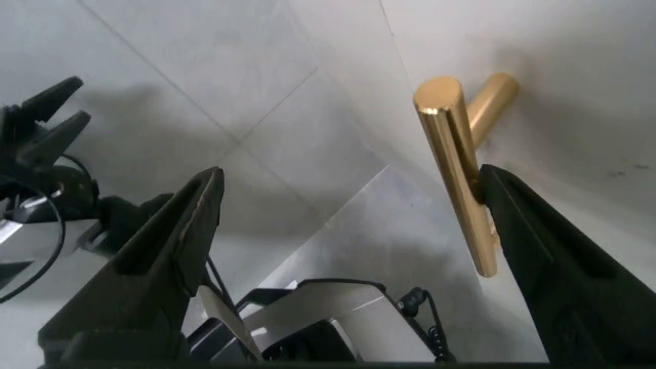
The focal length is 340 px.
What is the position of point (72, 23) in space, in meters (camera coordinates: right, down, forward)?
(-0.396, -0.253, 0.512)

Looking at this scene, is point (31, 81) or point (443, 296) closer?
point (31, 81)

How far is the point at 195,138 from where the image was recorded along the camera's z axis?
0.749 m

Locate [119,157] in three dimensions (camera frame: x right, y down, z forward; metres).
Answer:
(-0.429, -0.057, 0.685)

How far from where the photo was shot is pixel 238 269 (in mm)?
1135

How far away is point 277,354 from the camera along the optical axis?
71.0 centimetres

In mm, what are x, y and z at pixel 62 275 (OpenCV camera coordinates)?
(-601, 206, 749)

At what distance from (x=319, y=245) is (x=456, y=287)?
0.495 m

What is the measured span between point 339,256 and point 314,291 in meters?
0.403

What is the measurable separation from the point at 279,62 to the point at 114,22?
311 millimetres

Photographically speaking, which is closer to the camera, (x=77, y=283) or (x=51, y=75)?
(x=51, y=75)

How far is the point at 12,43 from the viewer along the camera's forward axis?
0.492 m

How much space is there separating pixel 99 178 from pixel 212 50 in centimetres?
35.5

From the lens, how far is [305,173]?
3.298 feet

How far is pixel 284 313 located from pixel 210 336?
0.278 metres

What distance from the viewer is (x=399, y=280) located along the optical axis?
1016mm

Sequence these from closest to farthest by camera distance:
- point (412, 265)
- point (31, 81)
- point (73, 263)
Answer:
point (31, 81)
point (73, 263)
point (412, 265)

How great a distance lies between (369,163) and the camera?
1.126m

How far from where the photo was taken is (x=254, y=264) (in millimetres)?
1171

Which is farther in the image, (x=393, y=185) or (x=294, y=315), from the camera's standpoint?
(x=393, y=185)

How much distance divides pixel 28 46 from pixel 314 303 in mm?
692

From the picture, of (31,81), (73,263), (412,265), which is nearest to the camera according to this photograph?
(31,81)

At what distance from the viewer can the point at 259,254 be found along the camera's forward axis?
1146 millimetres
